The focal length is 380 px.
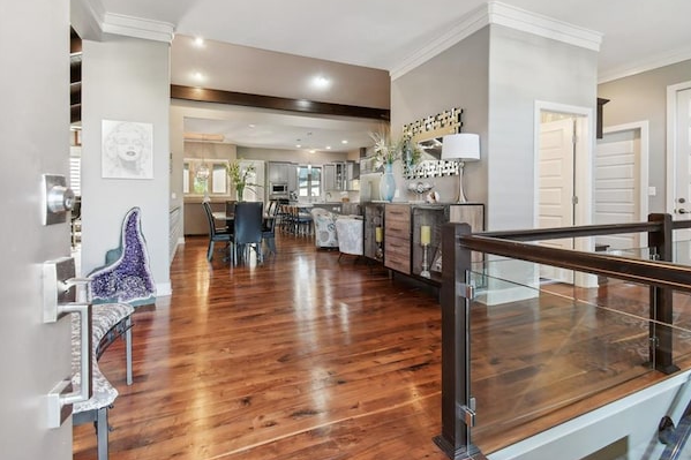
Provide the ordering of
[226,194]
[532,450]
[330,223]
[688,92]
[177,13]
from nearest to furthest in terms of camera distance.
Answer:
1. [532,450]
2. [177,13]
3. [688,92]
4. [330,223]
5. [226,194]

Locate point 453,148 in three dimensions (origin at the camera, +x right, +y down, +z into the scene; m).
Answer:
(1.07, -0.81, 3.77)

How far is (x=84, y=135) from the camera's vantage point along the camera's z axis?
3816 millimetres

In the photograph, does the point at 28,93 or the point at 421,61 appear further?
the point at 421,61

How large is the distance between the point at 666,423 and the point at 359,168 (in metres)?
11.6

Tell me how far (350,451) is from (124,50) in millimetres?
4248

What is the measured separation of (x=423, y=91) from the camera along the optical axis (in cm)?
474

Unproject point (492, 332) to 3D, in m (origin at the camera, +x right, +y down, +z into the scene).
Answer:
(0.84, 0.59, 2.18)

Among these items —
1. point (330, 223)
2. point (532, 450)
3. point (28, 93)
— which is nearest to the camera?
point (28, 93)

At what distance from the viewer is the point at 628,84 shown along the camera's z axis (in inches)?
207

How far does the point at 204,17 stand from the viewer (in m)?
3.92

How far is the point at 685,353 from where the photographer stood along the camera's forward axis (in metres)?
2.29

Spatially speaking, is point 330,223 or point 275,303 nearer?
point 275,303

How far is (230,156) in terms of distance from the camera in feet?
39.5

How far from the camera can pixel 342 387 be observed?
215 cm

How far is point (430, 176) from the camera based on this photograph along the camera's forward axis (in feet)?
15.3

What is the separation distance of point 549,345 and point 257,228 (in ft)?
15.0

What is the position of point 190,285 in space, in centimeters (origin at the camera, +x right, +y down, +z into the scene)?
(-186, 66, 462)

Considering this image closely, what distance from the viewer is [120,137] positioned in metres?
3.92

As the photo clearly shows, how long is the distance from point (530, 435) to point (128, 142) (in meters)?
4.21

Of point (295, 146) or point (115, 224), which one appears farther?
point (295, 146)

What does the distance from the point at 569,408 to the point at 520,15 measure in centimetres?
353

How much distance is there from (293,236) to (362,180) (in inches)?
100.0
